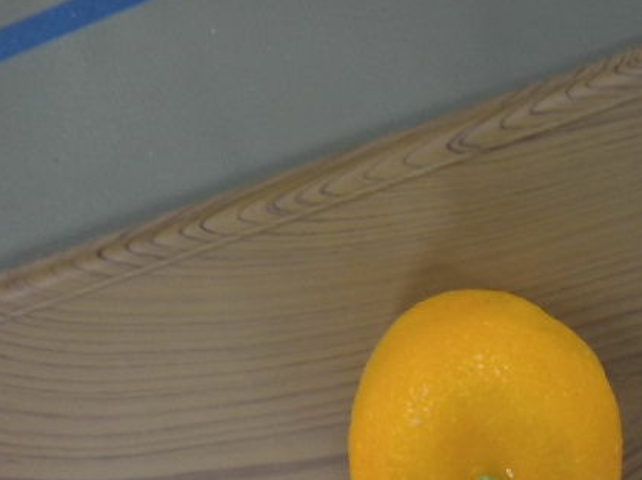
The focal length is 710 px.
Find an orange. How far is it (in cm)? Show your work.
Pixel: (485, 417)
Edges: (354, 405), (616, 405)
Span in pixels = 616 − 354 = 262 px
Actual span ≈ 6.7 cm
Distance from the camera = focal length × actual span ÷ span in pixels = 710 × 6.7 ÷ 262 = 18.2 cm
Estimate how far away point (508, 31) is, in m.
0.231
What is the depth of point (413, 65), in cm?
23.2
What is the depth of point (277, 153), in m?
0.233
